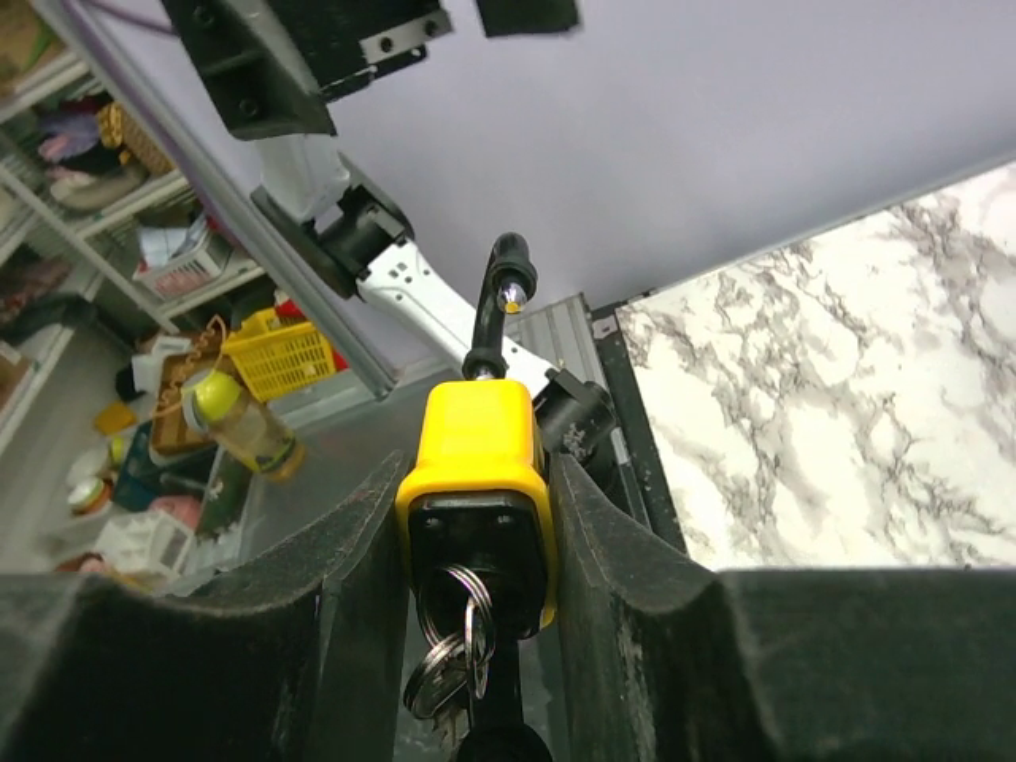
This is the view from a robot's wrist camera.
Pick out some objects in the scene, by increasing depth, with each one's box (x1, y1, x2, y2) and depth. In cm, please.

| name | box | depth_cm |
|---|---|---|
| bottle with yellow cap | [184, 370, 306, 481] | 72.6 |
| white plastic basket | [94, 510, 195, 589] | 173.6 |
| white metal shelf | [0, 51, 89, 124] | 174.1 |
| wicker basket | [97, 103, 175, 176] | 185.1 |
| yellow plastic basket | [222, 308, 341, 402] | 187.7 |
| white metal shelf | [70, 171, 189, 238] | 197.9 |
| white metal shelf | [0, 164, 176, 332] | 215.5 |
| white plastic basket | [133, 230, 232, 300] | 217.7 |
| white metal shelf | [160, 252, 265, 319] | 221.1 |

